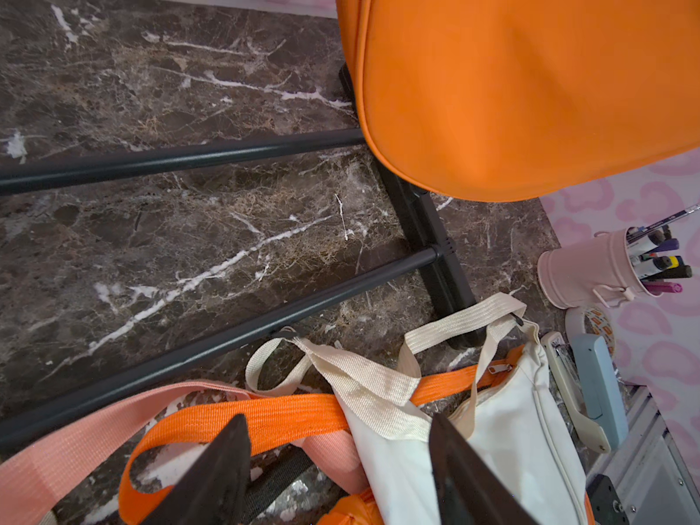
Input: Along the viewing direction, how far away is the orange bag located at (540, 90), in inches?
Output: 6.8 in.
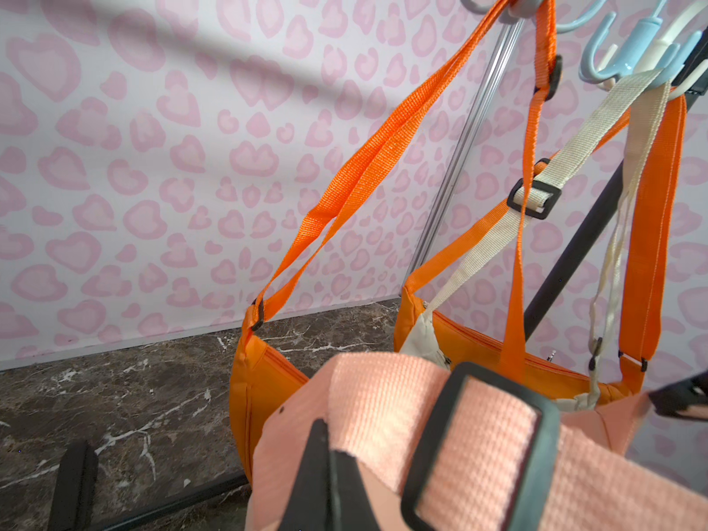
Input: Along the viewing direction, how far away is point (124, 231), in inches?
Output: 19.8 in.
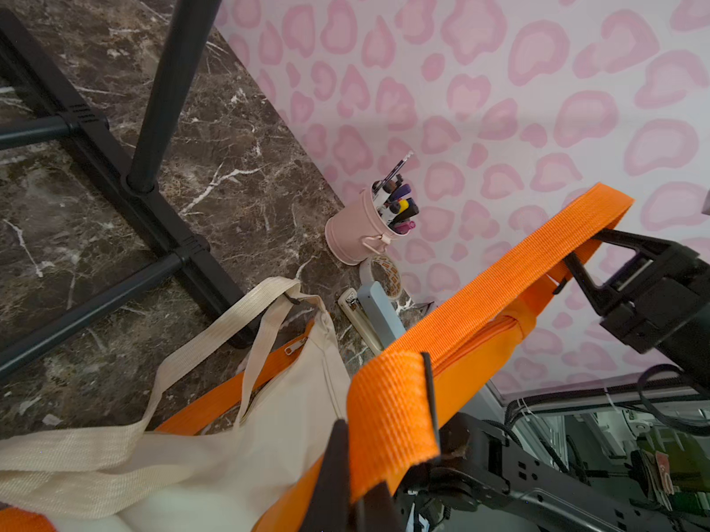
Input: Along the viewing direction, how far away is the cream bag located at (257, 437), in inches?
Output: 11.3 in.
